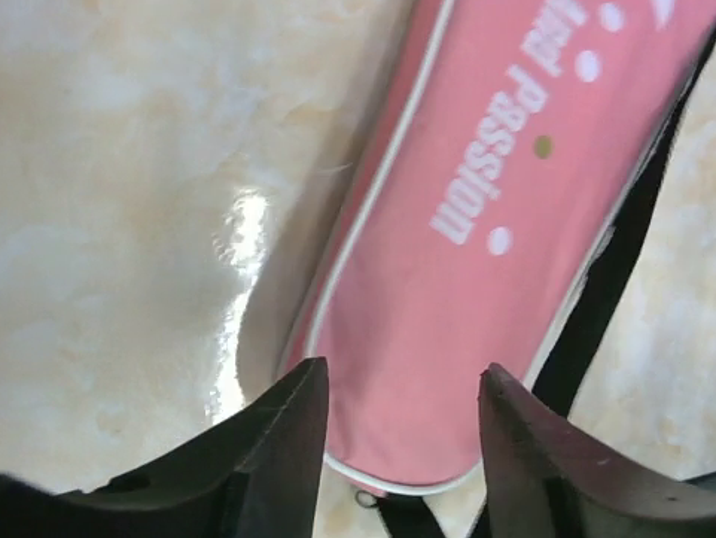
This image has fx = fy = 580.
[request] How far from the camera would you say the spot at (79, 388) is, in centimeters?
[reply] 17.2cm
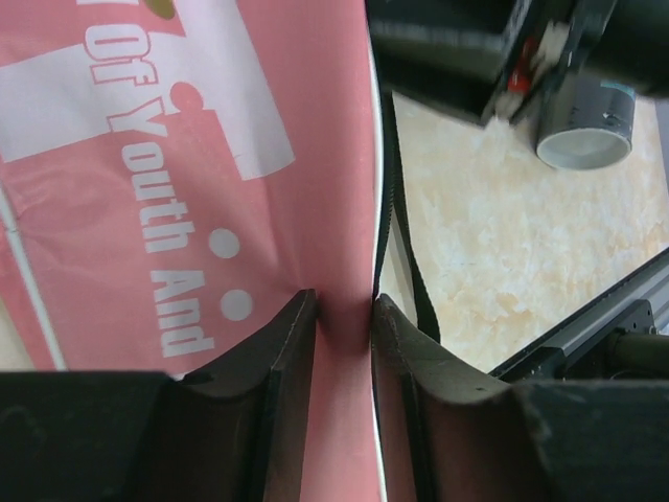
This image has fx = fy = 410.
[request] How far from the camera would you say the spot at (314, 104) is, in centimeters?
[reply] 14.4cm
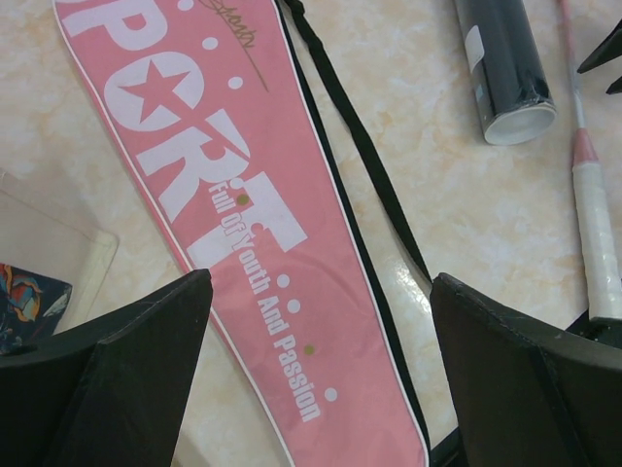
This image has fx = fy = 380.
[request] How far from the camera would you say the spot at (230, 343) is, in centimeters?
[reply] 32.5cm
